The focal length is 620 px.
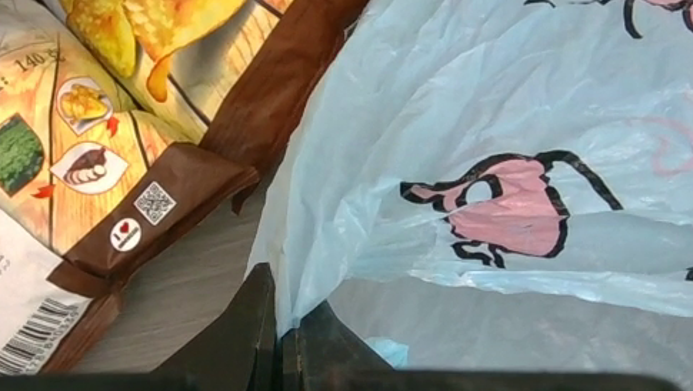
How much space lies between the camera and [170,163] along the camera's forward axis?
0.908 ft

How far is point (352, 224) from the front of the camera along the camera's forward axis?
12.0 cm

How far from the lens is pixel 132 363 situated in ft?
1.102

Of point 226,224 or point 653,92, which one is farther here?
point 226,224

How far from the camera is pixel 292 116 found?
1.040 feet

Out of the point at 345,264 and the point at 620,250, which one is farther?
the point at 620,250

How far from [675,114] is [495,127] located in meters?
0.051

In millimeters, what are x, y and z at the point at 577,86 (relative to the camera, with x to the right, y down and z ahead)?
(57, -27, 160)

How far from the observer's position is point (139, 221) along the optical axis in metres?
0.278

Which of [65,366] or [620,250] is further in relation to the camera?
[65,366]

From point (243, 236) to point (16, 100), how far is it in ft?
0.451

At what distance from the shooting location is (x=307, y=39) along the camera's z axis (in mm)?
298

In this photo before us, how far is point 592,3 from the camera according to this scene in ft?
0.560

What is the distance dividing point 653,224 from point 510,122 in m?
0.042

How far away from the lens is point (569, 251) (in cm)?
14.5

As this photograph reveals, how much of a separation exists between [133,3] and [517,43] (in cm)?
20.0

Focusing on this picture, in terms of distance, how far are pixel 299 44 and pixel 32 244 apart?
0.507ft

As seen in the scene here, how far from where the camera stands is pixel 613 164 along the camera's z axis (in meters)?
0.153

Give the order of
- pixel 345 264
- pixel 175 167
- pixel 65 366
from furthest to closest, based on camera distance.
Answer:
pixel 65 366 > pixel 175 167 > pixel 345 264

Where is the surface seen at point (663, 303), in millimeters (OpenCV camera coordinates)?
(66, 23, 135)

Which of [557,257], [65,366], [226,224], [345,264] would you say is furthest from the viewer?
[226,224]

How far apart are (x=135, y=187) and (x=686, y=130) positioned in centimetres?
21.7

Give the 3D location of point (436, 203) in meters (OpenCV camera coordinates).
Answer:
(0.019, 0.002, 0.138)
